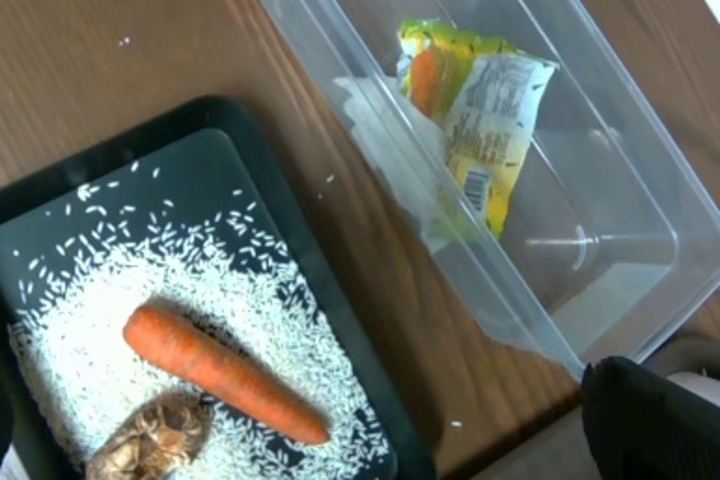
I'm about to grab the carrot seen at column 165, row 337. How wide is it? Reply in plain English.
roughly 1.0 in
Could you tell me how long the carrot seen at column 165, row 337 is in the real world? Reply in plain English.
I'd say 5.1 in.
